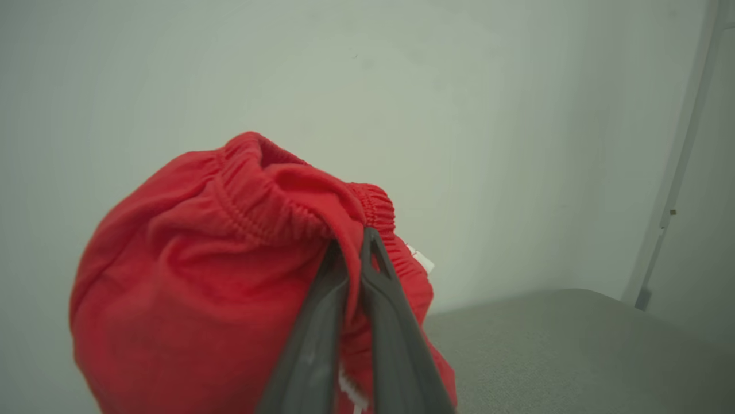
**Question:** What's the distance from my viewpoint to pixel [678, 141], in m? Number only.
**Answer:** 0.711

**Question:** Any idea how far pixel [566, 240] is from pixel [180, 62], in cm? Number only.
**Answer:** 82.5

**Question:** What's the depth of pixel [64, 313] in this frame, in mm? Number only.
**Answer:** 442

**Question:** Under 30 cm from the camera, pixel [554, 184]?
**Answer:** No

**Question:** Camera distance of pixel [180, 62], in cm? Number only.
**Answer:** 39.0

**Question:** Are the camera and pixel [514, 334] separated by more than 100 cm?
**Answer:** No

